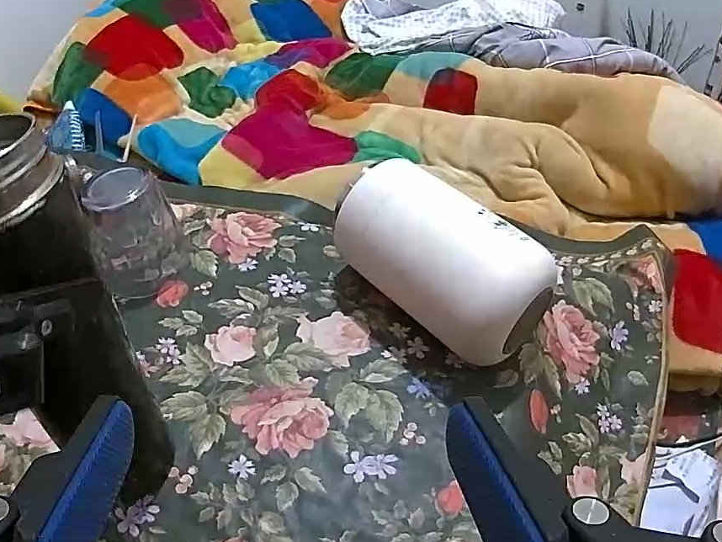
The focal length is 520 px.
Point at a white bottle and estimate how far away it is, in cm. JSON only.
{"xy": [448, 266], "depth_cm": 27.3}
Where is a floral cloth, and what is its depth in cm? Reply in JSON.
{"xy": [326, 476], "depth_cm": 26.8}
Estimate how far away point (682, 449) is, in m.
0.379
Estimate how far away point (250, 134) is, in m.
0.640
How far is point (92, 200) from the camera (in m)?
0.337
